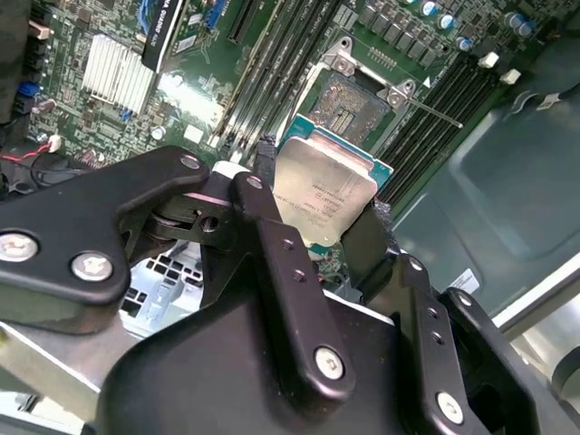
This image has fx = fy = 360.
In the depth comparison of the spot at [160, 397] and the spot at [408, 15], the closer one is the spot at [160, 397].
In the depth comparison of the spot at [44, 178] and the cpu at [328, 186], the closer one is the cpu at [328, 186].
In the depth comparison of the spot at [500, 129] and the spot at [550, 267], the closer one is the spot at [550, 267].
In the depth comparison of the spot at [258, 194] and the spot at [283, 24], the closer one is the spot at [258, 194].
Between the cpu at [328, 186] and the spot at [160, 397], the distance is 10.6 cm.
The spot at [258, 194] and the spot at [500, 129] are 22.6 cm apart.
